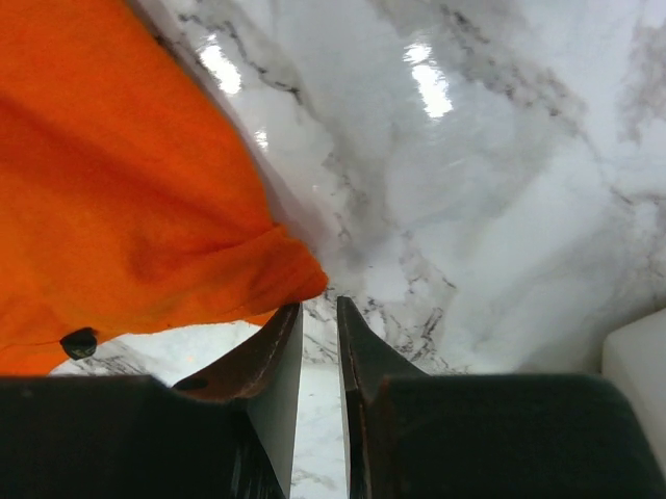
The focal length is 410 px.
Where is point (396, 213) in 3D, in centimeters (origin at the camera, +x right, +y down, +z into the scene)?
(2.1, -1.3, 14.3)

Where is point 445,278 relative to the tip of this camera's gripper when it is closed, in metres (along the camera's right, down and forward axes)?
(0.050, -0.009, 0.015)

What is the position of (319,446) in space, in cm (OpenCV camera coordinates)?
(-1.0, 12.6, 26.4)

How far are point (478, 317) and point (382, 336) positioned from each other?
0.142ft

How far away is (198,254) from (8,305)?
0.083 meters

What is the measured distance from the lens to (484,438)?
31 millimetres

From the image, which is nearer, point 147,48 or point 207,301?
point 147,48

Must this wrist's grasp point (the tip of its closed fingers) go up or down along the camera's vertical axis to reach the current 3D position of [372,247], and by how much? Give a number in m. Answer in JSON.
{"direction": "up", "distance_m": 0.021}

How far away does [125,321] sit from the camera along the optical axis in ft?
0.475

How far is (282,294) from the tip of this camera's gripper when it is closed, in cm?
1.4

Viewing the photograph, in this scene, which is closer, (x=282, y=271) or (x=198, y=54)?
(x=198, y=54)

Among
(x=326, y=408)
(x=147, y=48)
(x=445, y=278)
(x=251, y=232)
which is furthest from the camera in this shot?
(x=326, y=408)

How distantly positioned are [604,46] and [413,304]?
109 millimetres

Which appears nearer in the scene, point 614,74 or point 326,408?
point 614,74

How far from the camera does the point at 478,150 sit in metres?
0.127

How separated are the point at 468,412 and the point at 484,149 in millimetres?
111

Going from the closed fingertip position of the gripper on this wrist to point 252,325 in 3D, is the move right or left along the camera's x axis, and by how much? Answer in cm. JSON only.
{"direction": "left", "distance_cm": 3.2}

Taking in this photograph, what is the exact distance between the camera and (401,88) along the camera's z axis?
0.115 m

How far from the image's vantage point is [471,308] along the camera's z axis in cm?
17.6

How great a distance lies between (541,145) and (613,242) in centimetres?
5.6

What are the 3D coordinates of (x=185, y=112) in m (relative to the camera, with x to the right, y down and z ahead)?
(-0.042, -0.039, 0.114)

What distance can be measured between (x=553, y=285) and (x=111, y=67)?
6.74 inches

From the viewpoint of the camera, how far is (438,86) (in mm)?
115

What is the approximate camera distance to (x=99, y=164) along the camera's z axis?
0.396 feet

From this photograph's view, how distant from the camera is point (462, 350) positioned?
7.72 inches

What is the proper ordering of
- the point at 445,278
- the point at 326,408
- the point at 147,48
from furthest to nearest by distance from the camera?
the point at 326,408, the point at 445,278, the point at 147,48

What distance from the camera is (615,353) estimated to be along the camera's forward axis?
169mm
